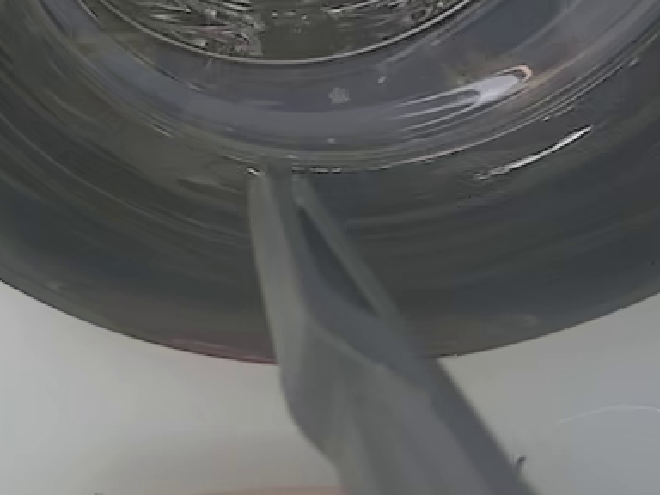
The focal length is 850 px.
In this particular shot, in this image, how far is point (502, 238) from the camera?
403 millimetres

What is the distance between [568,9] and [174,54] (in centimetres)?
17.9

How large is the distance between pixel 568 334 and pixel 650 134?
156mm

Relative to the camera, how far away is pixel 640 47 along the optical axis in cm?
38.3

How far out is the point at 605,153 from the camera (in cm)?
39.3

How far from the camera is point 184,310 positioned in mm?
399

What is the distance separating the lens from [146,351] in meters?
0.466

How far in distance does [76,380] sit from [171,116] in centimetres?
17.6

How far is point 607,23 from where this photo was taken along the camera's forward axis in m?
0.397

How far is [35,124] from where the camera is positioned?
0.341m

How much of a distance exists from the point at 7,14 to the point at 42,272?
11.9cm

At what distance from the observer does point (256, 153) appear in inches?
15.53

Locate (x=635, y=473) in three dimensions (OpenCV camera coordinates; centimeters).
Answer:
(18.7, 14.1, 61.3)

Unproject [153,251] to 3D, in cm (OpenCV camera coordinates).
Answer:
(-8.0, 0.3, 38.1)

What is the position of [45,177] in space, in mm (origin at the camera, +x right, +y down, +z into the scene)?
(-122, -29, 350)

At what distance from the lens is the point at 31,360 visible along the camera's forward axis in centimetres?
45.6
